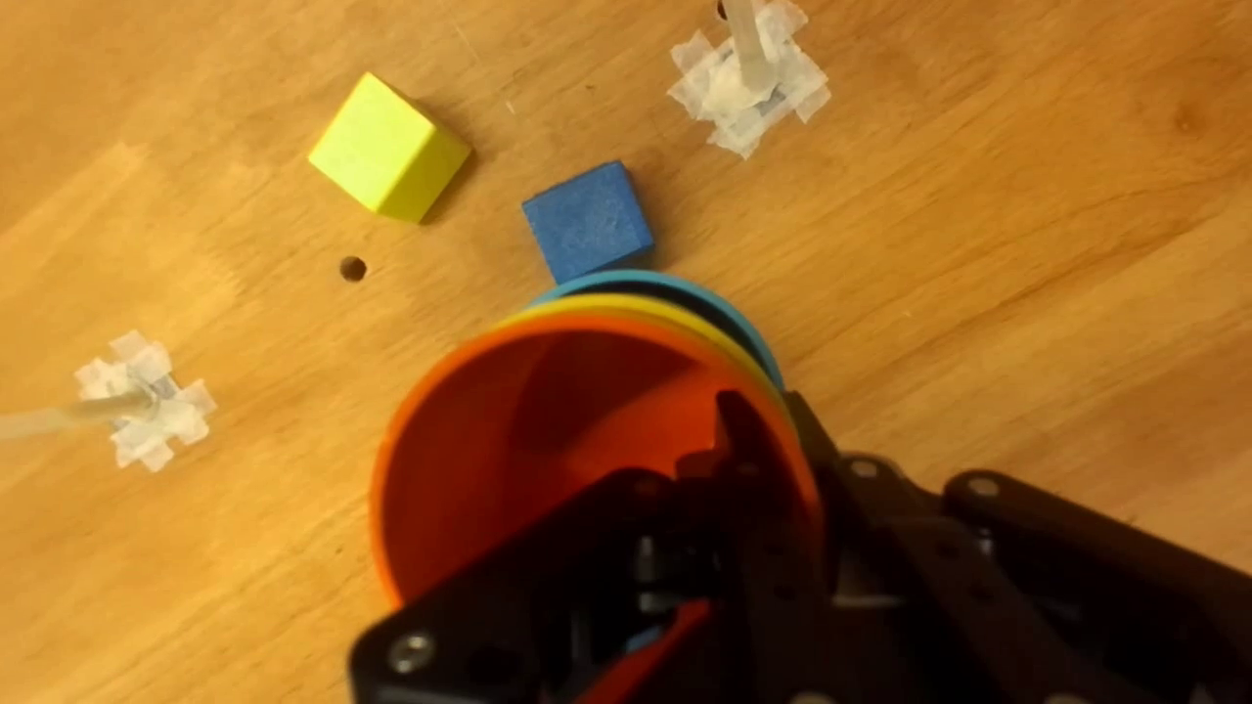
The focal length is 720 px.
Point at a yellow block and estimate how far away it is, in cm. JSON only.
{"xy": [388, 154], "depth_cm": 22.4}
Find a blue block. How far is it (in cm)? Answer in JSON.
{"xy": [589, 226], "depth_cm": 22.2}
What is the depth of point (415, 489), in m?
0.156
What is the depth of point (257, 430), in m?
0.274
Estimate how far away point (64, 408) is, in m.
0.235
